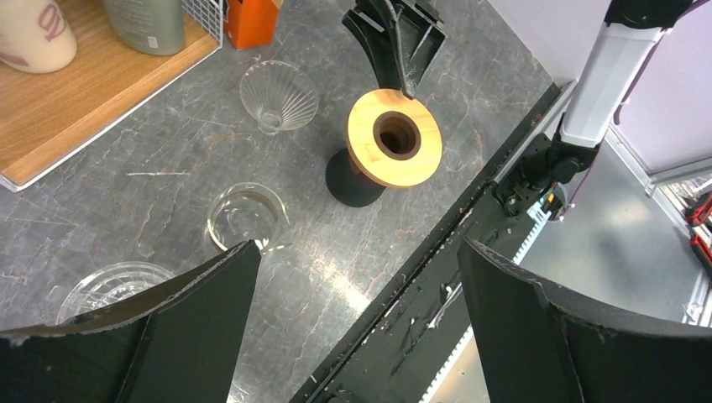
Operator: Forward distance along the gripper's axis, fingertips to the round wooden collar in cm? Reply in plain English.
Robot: The fingertips would come level with the round wooden collar after a forward move of 25.3 centimetres.
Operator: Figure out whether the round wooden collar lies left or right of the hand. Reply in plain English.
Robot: The round wooden collar is positioned to the gripper's right.
